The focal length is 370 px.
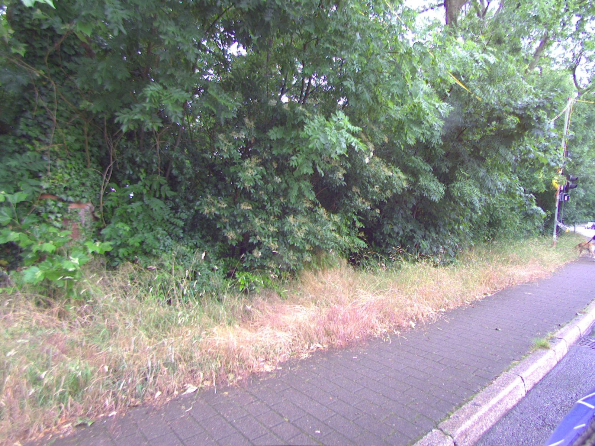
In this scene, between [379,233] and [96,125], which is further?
[379,233]

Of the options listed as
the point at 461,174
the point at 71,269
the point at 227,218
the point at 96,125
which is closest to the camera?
the point at 71,269

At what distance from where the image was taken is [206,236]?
196 inches

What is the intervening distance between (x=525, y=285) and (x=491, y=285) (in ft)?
3.18

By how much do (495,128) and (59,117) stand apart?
292 inches

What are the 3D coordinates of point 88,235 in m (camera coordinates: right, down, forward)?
(-2.33, 0.13, 4.09)

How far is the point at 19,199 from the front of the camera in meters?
3.70

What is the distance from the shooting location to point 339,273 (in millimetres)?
6695

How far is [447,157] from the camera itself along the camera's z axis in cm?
871

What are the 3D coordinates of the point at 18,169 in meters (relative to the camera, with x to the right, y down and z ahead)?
(-2.64, -0.49, 3.46)

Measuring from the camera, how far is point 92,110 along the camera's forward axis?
3.96 m

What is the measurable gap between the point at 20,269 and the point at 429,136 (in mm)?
6365

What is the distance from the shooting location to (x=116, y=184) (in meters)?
4.32

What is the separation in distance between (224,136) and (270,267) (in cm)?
227

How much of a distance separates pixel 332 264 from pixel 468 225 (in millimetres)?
5952

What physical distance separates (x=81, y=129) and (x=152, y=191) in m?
0.98

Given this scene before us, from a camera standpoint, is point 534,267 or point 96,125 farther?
point 534,267

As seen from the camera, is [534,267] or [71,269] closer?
[71,269]

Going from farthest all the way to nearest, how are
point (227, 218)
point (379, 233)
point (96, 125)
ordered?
point (379, 233)
point (227, 218)
point (96, 125)

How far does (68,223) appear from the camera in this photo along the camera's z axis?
389 cm

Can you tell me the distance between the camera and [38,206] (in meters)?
3.74

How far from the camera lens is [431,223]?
9.00m

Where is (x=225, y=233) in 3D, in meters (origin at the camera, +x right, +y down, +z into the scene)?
(-0.91, 0.13, 4.66)
